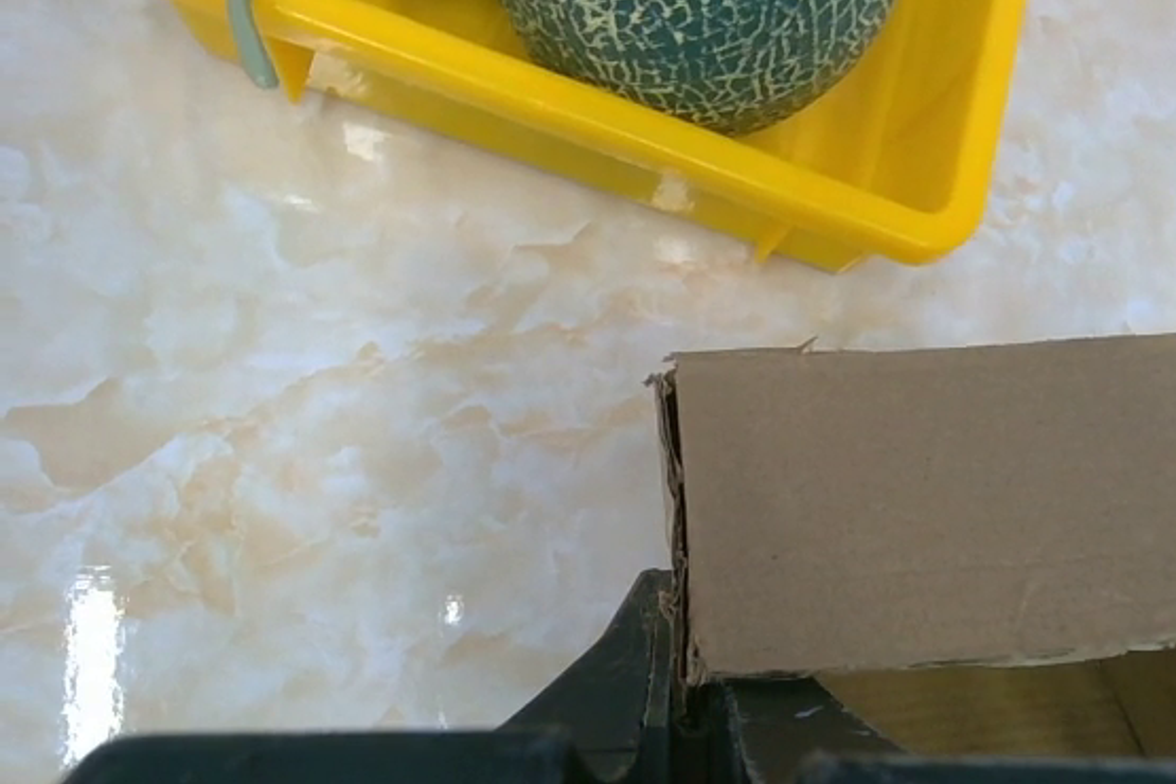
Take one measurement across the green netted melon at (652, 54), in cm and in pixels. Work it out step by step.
Physical span ≈ 8.7 cm
Endpoints: (530, 54), (861, 54)
Apparent span = 861 - 530 = 331 px
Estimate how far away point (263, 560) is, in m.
0.238
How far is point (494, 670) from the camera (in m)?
0.249
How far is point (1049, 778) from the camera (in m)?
0.033
